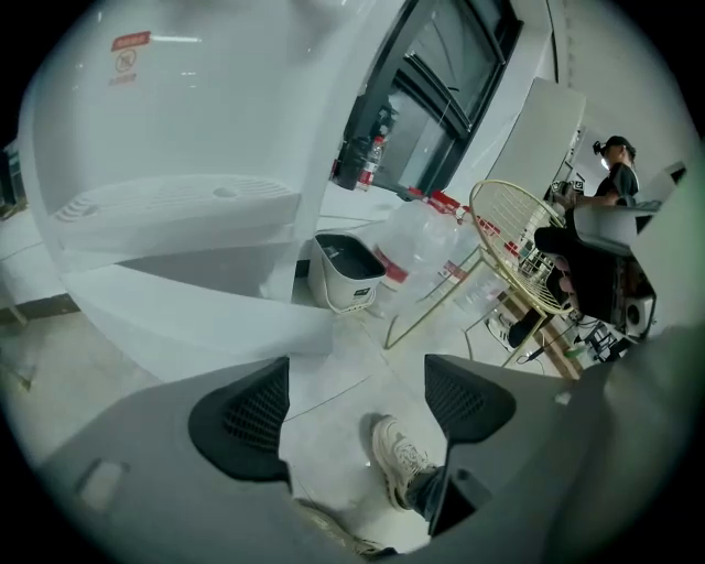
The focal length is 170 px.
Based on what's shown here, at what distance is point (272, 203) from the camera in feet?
0.407

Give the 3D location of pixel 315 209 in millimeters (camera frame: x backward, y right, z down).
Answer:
(-164, -43, -72)

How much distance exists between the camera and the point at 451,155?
1.093 meters

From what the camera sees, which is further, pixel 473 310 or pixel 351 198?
pixel 473 310

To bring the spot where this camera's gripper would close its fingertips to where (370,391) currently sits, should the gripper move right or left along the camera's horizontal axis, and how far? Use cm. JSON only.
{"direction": "right", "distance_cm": 3.3}

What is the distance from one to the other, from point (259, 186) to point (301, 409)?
47.6cm

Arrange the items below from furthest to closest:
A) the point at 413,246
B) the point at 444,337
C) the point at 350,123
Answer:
the point at 444,337 > the point at 350,123 > the point at 413,246

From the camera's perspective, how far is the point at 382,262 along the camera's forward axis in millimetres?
577

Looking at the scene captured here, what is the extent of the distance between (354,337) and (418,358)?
0.269m

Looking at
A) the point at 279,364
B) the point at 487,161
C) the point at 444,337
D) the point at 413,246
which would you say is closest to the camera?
the point at 279,364

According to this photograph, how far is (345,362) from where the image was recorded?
49.0cm

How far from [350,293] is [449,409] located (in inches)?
17.51

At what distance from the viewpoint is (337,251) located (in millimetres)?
643

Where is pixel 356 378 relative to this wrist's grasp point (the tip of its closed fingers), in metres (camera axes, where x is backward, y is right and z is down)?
(-0.352, -0.010, 0.254)

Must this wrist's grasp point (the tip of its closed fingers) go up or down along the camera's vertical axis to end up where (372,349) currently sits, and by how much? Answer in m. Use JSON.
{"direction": "down", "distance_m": 0.202}

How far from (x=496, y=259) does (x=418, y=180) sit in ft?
4.336

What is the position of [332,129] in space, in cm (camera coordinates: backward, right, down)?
(-11.4, -2.1, -12.8)

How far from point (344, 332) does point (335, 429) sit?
30.7cm

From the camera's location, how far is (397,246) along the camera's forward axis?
541mm

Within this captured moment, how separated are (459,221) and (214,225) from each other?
1.927 ft

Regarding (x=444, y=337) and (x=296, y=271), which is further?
(x=444, y=337)

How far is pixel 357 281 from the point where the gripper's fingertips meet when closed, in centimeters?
35.5

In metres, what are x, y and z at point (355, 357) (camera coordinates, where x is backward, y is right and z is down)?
(-0.515, -0.005, 0.262)

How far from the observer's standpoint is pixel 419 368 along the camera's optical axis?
55.8 centimetres

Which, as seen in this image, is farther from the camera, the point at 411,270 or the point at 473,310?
the point at 473,310

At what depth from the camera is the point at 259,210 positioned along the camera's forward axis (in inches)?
4.67

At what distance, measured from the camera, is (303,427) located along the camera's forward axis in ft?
1.035
